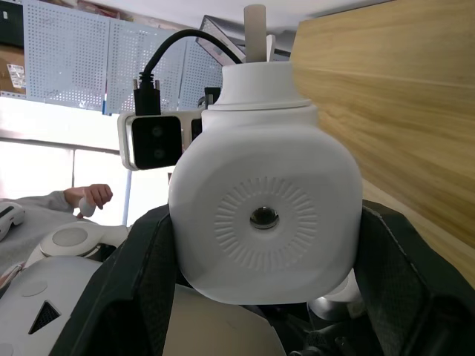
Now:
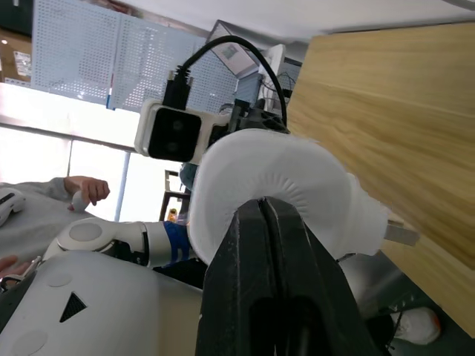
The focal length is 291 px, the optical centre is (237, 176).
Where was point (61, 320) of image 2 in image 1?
[30, 332]
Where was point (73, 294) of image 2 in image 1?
[46, 302]
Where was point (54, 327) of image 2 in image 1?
[22, 339]
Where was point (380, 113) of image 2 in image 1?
[370, 92]
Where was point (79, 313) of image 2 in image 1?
[51, 322]
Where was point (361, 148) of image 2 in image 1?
[354, 131]
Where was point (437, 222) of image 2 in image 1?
[434, 202]
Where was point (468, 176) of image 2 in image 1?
[463, 150]
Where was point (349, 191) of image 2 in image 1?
moved
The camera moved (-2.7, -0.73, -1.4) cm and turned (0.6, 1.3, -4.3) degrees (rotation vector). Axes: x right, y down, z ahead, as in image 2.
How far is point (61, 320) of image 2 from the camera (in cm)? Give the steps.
In image 1: (30, 332)
Lens distortion: small
With the camera's turn undone = (30, 332) rotated by (-0.6, -1.3, 4.3) degrees = (7, 322)
Shift in x = 7 − 61 = -54 px
Pixels from centre = 7 − 237 = -230 px
Depth = (focal length × move right − pixels from centre × move ahead) ÷ shift = (291 × (-2.7) − (-230) × (-1.4)) ÷ (-54) = (-785.7 − 322) ÷ (-54) = -1107.7 ÷ (-54) = 20.5 cm
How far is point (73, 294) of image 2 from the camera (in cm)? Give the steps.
In image 1: (46, 302)
Lens distortion: small
With the camera's turn undone = (46, 302) rotated by (-0.6, -1.3, 4.3) degrees = (26, 292)
Shift in x = 26 − 73 = -47 px
Pixels from centre = 26 − 237 = -211 px
Depth = (focal length × move right − pixels from centre × move ahead) ÷ shift = (291 × (-2.7) − (-211) × (-1.4)) ÷ (-47) = (-785.7 − 295.4) ÷ (-47) = -1081.1 ÷ (-47) = 23.0 cm
